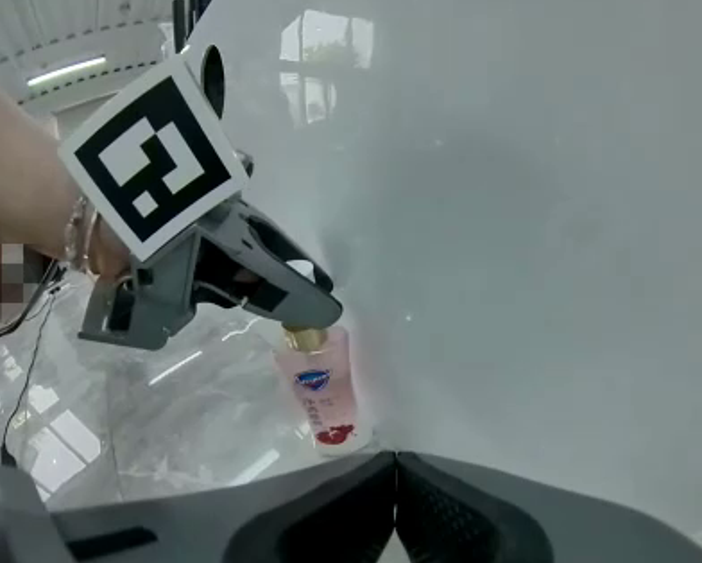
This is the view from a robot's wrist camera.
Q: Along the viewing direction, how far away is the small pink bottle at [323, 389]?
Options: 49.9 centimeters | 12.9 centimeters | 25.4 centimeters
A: 25.4 centimeters
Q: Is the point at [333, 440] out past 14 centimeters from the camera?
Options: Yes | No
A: Yes
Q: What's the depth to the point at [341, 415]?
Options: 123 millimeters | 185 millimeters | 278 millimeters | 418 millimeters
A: 278 millimeters
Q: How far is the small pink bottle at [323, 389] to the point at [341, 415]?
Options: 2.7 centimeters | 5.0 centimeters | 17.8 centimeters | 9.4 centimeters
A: 5.0 centimeters
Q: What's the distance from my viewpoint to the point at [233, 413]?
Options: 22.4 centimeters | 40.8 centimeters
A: 40.8 centimeters
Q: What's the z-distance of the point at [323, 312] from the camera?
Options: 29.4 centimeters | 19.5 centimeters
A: 19.5 centimeters
